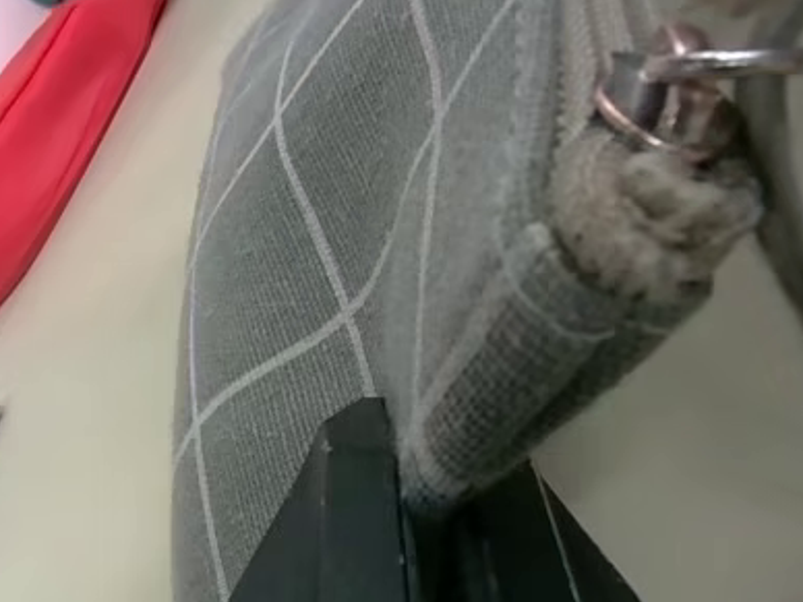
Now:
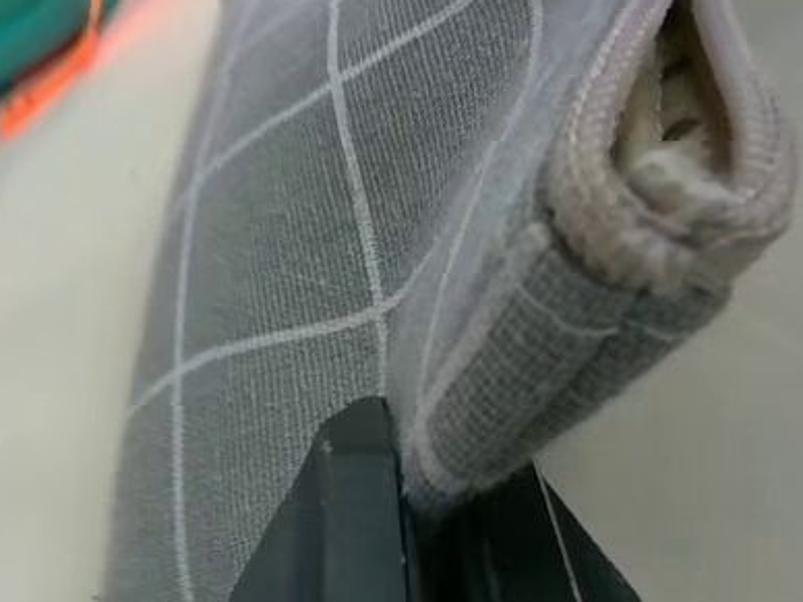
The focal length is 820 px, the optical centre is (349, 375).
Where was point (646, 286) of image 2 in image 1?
on the gripper
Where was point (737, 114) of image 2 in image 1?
moved
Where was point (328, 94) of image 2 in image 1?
moved
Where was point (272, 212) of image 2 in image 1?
moved
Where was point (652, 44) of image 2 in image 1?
moved
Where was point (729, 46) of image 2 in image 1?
moved
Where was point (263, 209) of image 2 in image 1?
moved
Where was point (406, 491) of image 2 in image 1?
on the gripper
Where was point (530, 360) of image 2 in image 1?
on the gripper
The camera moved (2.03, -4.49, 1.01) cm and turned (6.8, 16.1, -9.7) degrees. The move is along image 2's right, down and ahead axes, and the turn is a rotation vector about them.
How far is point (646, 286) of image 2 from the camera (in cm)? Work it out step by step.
In image 1: it moves with the camera, so can't triangulate
Depth ≈ 5.8 cm
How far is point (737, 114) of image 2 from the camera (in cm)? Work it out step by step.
In image 1: it moved, so can't triangulate
Depth ≈ 6.3 cm
